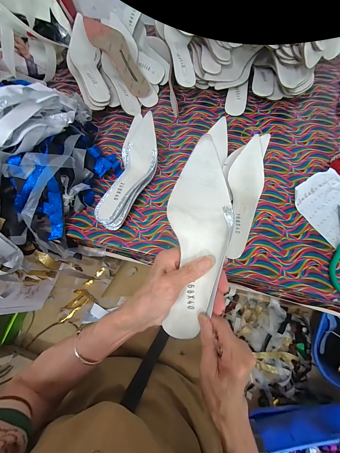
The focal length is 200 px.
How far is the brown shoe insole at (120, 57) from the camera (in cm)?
51.6
